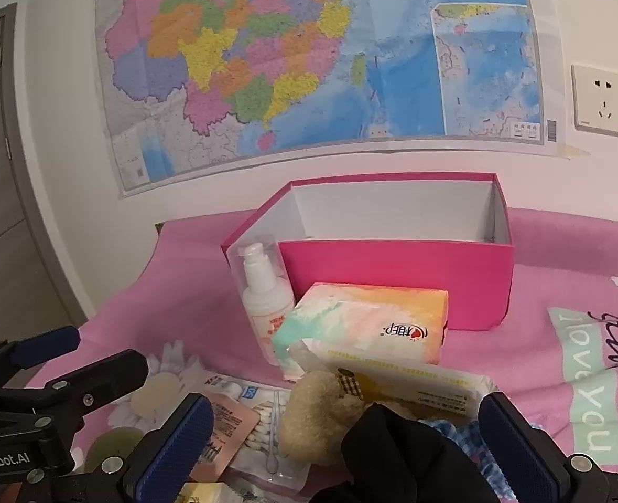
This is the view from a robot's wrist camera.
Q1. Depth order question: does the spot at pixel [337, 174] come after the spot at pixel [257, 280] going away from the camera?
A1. Yes.

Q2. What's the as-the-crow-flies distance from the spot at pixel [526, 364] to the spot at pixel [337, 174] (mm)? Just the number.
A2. 364

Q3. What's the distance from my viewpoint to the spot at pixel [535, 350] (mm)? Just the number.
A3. 217

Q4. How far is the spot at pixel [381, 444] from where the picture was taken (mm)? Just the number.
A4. 120

